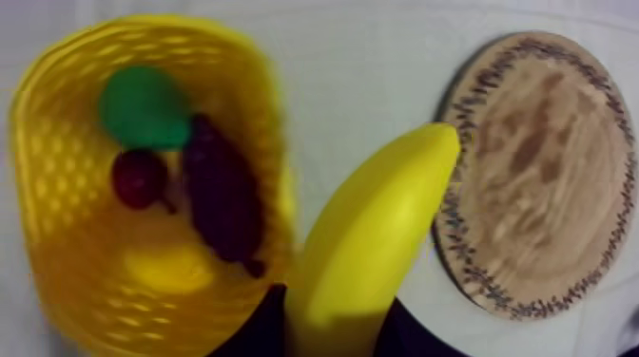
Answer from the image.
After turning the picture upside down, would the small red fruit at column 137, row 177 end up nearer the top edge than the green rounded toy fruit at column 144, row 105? yes
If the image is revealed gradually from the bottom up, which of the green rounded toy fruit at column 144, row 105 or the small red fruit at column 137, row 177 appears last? the green rounded toy fruit
